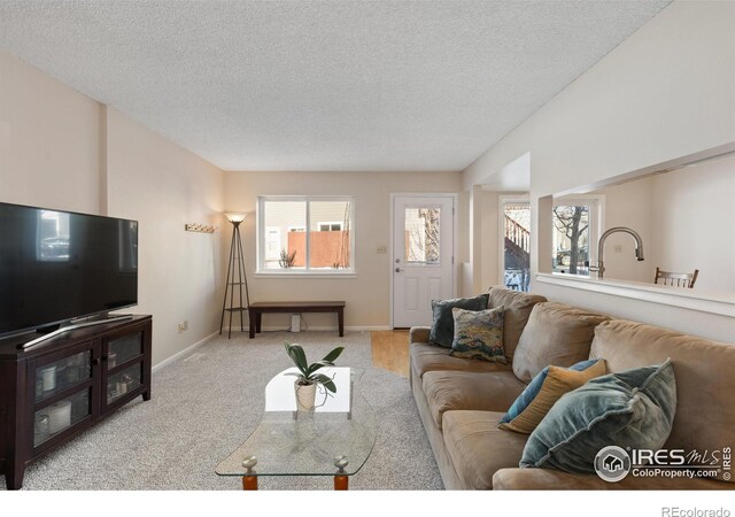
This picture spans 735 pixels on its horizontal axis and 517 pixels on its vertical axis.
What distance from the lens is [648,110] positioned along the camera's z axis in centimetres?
199

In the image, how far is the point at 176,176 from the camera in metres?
4.24

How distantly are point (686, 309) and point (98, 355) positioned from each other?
3.38 meters

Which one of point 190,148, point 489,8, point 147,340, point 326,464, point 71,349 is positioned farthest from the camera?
point 190,148

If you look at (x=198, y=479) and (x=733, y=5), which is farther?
(x=198, y=479)

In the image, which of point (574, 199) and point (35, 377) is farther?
point (574, 199)

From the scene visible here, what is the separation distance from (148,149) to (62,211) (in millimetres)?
1588

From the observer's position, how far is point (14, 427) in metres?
1.91

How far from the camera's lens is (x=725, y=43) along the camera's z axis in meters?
1.58

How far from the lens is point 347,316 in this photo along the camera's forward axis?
5660 millimetres

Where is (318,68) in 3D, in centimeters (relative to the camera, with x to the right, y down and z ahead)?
(-32, -126, 249)

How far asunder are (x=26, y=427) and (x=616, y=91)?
3784 mm

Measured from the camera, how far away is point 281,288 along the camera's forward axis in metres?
5.64

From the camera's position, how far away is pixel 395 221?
569 centimetres

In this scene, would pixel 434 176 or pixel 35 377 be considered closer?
pixel 35 377

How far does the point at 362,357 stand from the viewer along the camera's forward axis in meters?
4.22

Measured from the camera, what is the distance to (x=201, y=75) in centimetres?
260

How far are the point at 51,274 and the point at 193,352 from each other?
2.44m

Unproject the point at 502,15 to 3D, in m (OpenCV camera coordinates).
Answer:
(0.70, -1.25, 1.93)

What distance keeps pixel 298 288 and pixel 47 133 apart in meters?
3.51

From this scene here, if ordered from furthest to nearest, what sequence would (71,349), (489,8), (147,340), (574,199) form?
(574,199) → (147,340) → (71,349) → (489,8)

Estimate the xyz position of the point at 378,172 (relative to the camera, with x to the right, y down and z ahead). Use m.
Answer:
(0.16, -1.29, 5.64)

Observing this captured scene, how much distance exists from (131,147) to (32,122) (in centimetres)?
96
